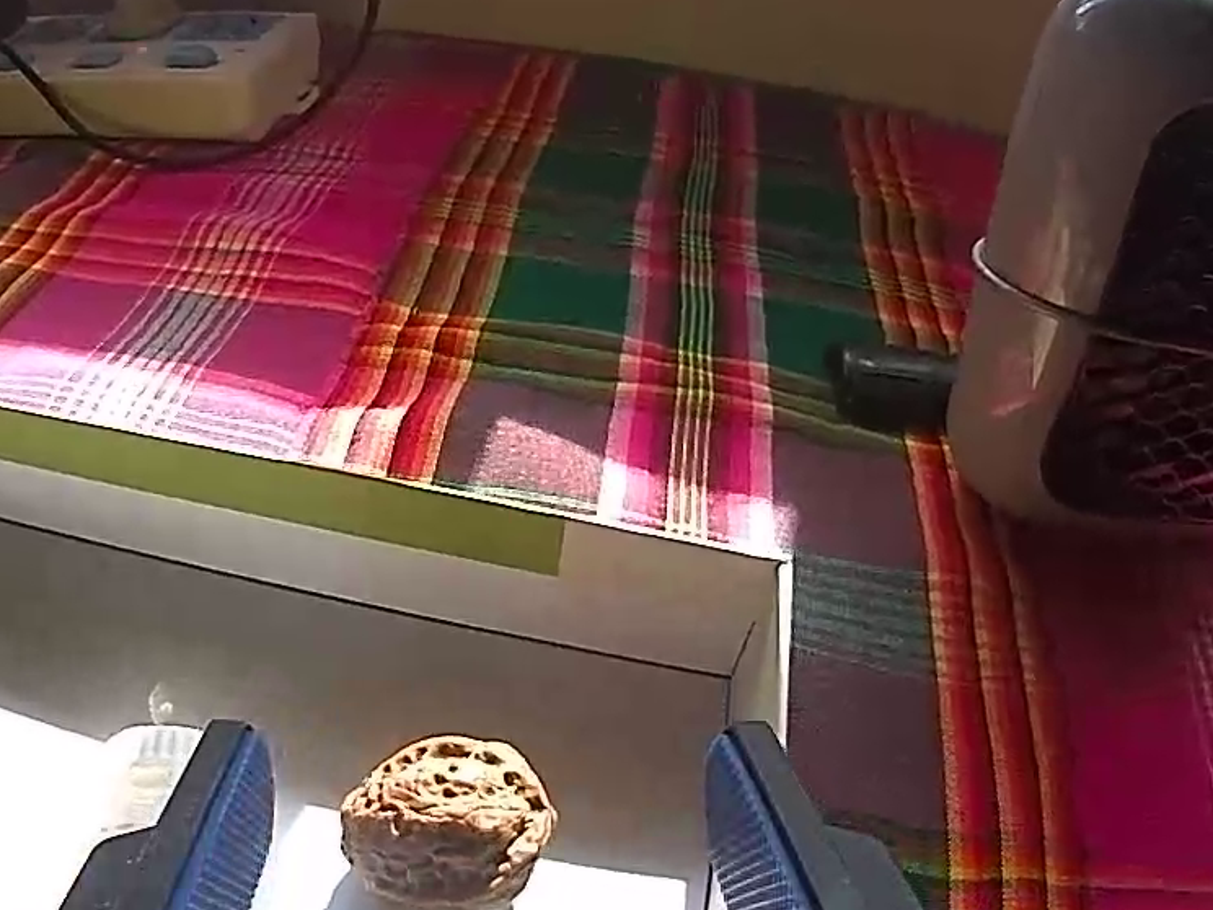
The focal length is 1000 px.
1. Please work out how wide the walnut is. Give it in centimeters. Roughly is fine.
~3 cm
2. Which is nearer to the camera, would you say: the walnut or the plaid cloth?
the walnut
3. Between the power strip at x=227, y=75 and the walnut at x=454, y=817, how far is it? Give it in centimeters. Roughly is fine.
~28 cm
